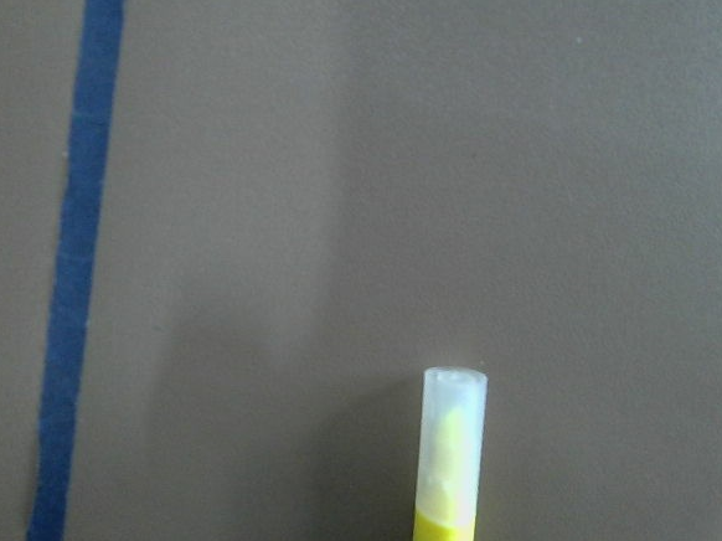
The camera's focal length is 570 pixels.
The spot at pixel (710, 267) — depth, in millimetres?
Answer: 148 mm
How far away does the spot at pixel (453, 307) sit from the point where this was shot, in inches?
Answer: 5.9 in
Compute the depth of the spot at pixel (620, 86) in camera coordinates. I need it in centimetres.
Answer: 14.3 cm
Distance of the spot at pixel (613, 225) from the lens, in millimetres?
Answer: 147 mm
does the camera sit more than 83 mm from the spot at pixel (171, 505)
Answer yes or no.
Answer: yes
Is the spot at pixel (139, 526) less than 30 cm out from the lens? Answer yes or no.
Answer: yes
